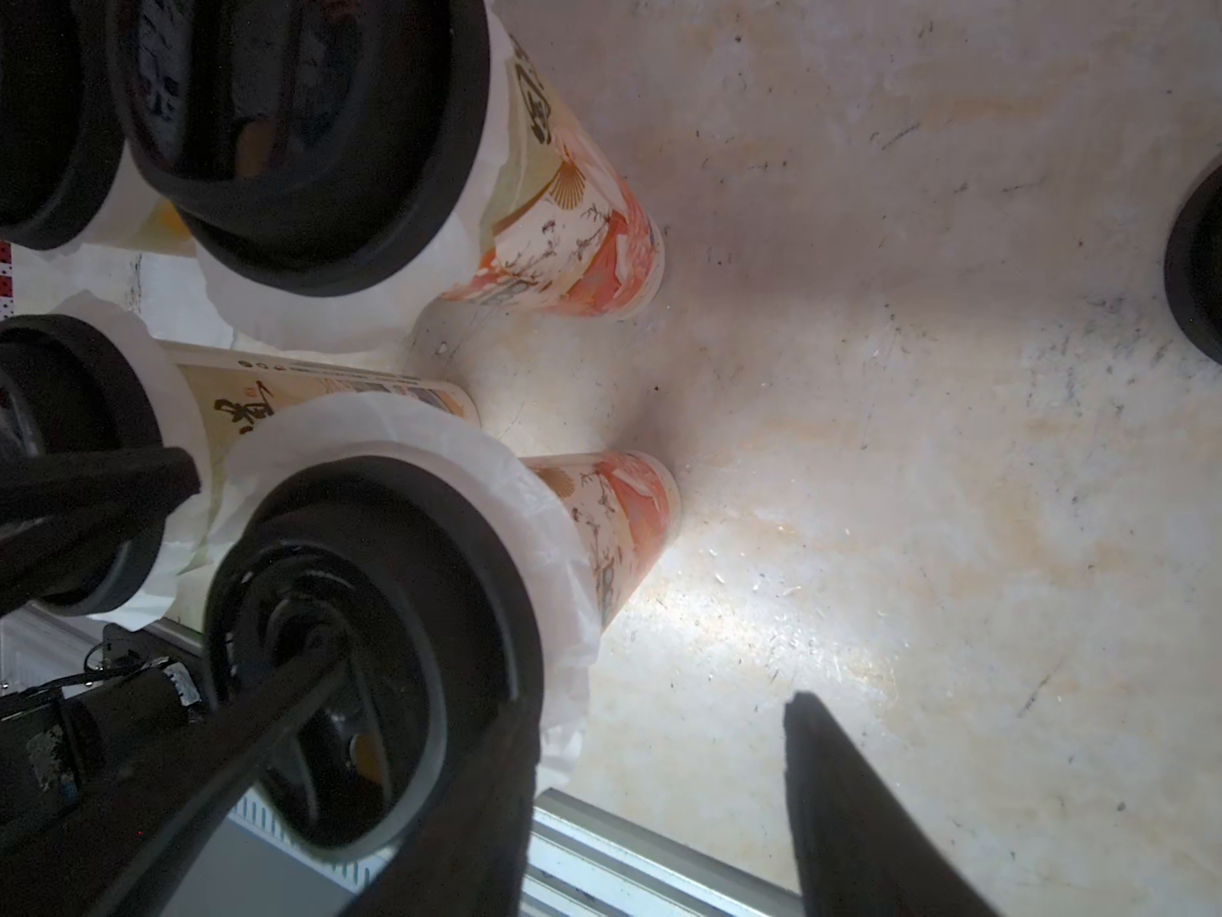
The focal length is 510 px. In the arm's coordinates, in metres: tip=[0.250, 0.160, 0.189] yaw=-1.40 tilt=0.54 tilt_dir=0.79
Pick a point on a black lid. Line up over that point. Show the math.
Black lid: pixel (301, 112)
Where the gripper would land: (773, 546)
Gap right in the image ≈ -0.074 m
Gap up in the image ≈ 0.114 m
Image right, in the arm's axes = (cos(yaw), sin(yaw)) = (cos(-1.40), sin(-1.40)) = (0.170, -0.985)
Image up, in the arm's axes = (-sin(yaw), cos(yaw)) = (0.985, 0.170)
Move = gap right × image right + gap up × image up = -0.074 × (0.170, -0.985) + 0.114 × (0.985, 0.170) = (0.100, 0.092) m
New position = tip + move = (0.250, 0.160) + (0.100, 0.092) = (0.350, 0.252) m
Distance to move = √(0.100² + 0.092²) = 0.136 m
Lined up already (within 0.02 m)? 0.136 ≥ 0.02, so no
